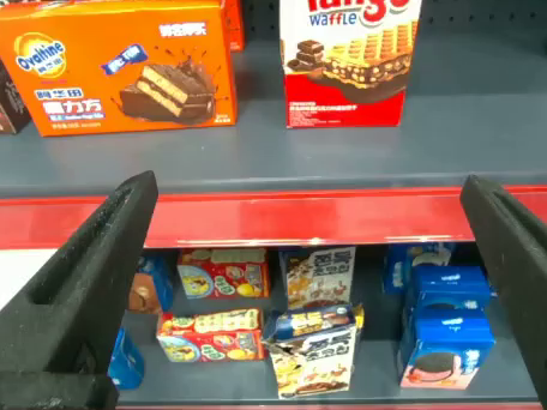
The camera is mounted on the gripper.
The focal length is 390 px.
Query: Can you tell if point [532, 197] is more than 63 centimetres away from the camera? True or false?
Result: False
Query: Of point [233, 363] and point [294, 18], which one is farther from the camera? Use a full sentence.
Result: Of point [294, 18] and point [233, 363], the one with the larger depth is point [233, 363].
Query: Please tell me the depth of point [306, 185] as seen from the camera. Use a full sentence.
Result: The depth of point [306, 185] is 31.5 centimetres.
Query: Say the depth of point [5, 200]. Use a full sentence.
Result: Point [5, 200] has a depth from the camera of 30.1 centimetres.
